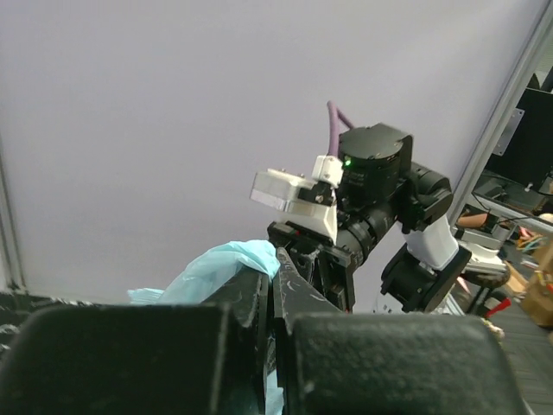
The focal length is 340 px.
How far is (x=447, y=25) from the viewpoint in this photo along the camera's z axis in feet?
2.126

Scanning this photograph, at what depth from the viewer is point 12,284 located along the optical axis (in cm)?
85.4

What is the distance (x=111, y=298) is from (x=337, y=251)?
81.1 cm

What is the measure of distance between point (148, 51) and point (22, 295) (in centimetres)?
65.7

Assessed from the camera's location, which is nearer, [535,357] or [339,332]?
[339,332]

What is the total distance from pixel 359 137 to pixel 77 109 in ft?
2.066

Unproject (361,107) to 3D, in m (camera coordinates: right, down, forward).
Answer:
(0.177, -0.218, 0.710)

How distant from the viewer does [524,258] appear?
2849mm

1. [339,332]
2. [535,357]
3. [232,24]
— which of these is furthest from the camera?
[535,357]

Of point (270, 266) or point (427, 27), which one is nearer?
point (270, 266)

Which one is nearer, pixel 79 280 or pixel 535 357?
pixel 79 280

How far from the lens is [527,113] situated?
2.585 feet

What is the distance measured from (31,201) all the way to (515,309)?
2902 mm

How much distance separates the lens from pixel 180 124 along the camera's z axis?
709 mm

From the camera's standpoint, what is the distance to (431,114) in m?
0.724

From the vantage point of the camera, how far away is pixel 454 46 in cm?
66.5

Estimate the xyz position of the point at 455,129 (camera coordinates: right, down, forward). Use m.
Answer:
(0.395, -0.181, 0.742)

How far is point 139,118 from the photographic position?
0.698 m

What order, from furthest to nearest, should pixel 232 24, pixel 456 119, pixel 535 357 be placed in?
pixel 535 357
pixel 456 119
pixel 232 24

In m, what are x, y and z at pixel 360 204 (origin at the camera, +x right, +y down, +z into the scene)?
(0.079, -0.006, 0.319)

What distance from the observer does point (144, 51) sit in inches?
25.29

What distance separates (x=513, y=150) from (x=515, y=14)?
316 millimetres

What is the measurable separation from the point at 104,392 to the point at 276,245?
0.844 feet
